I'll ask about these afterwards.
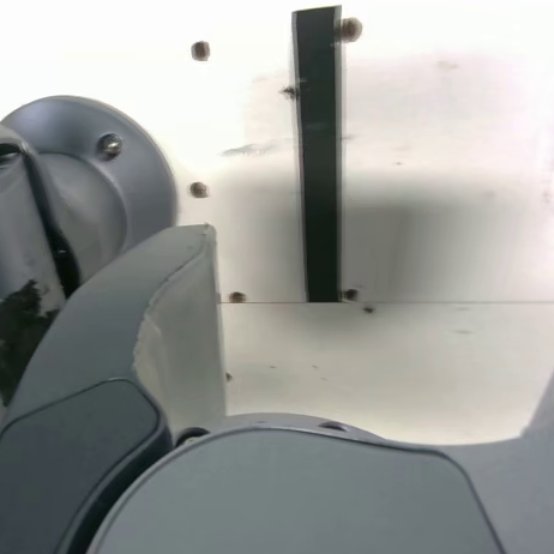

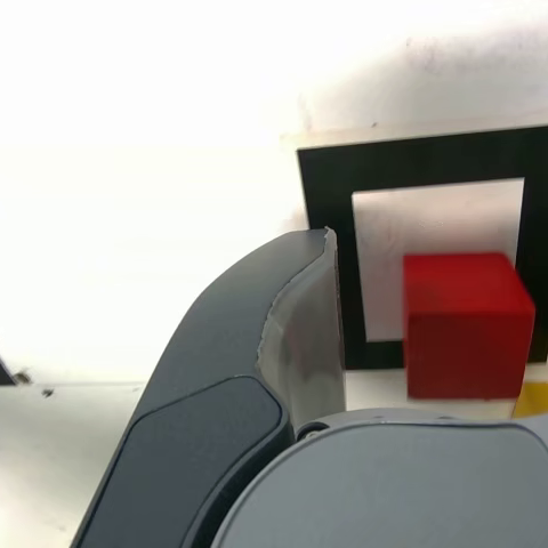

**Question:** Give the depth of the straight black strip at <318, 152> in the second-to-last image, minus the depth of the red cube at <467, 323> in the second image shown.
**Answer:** 8.1 centimeters.

